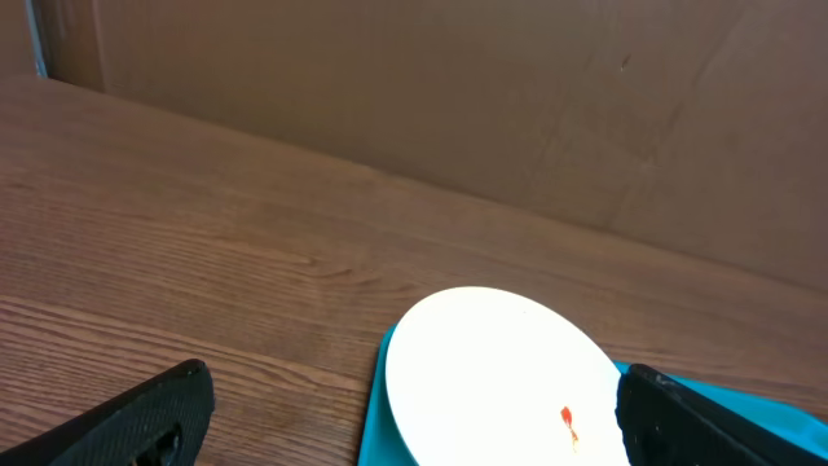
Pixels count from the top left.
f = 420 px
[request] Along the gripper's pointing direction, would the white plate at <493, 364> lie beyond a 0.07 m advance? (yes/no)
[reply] Yes.
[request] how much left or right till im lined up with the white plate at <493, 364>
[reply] Right by 0.061 m.
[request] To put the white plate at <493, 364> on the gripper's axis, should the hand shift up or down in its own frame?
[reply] Down.
